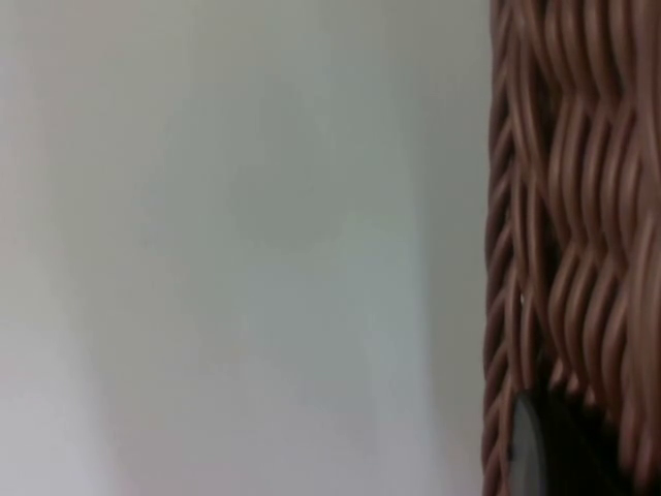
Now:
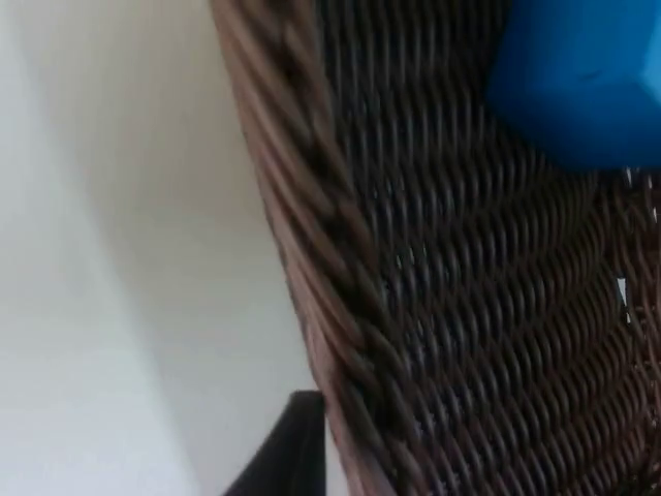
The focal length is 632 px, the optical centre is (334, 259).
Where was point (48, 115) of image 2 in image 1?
out of view
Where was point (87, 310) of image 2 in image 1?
[212, 47]
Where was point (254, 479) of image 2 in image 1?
on the gripper
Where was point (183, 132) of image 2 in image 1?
out of view
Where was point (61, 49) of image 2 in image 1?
out of view
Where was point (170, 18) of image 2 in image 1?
out of view
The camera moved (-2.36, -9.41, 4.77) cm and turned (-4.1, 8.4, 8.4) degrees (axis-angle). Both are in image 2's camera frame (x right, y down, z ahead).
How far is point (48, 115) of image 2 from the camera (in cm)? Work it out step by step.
Same point in image 1: out of view, so can't triangulate
Depth: about 15.2 cm
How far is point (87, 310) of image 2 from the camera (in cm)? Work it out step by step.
Same point in image 1: (212, 47)
Lens distortion: small
With the camera's turn undone = (212, 47) rotated by (4.1, -8.4, -8.4) degrees = (72, 13)
Parallax in y = 13 - 310 = -297 px
Pixels from centre = 13 - 259 = -246 px
Depth = (focal length * move down - pixels from centre * move ahead) / parallax = (632 * (-9.41) - (-246) * 4.77) / (-297) = (-5947.12 - (-1173.42)) / (-297) = -4773.7 / (-297) = 16.1 cm
